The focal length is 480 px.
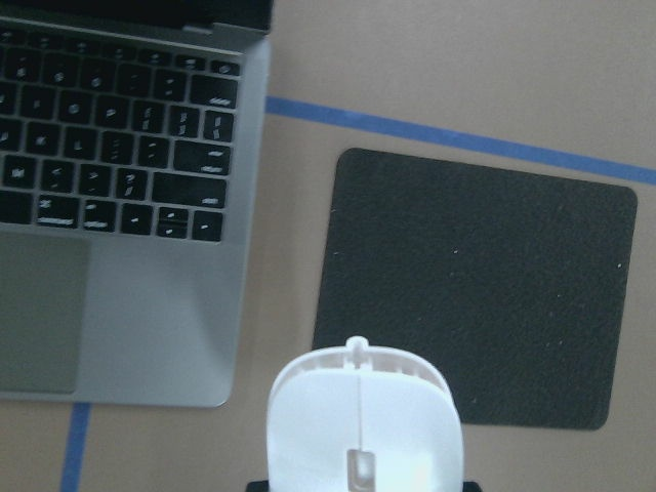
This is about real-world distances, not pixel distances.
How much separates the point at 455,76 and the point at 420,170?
0.208 ft

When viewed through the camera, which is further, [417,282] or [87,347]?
[417,282]

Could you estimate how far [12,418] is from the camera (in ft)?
0.885

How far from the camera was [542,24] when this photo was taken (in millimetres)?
305

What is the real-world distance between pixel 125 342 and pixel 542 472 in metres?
0.284

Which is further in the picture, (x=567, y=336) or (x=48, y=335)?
(x=567, y=336)

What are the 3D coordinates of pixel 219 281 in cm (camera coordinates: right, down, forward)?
(-6.3, 1.9, 27.7)

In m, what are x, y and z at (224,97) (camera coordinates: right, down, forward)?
(-0.059, -0.086, 0.272)

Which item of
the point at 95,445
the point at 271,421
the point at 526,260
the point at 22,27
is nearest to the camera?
the point at 271,421

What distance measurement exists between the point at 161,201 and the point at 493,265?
0.685 feet

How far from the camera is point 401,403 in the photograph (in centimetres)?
14.5

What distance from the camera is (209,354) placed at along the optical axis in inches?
11.00

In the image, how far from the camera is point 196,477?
28.7 centimetres

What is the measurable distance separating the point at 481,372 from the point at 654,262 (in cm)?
14.5

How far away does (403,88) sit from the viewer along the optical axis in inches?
11.57

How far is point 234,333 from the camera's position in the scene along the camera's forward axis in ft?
0.920

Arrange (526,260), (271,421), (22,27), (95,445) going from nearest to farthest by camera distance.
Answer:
(271,421), (22,27), (95,445), (526,260)

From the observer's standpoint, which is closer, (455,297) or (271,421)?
(271,421)

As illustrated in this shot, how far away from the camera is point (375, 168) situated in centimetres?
29.3

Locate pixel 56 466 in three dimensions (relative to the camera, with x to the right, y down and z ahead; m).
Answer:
(-0.157, 0.127, 0.275)

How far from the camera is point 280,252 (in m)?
0.288

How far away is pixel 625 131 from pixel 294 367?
28.9 cm
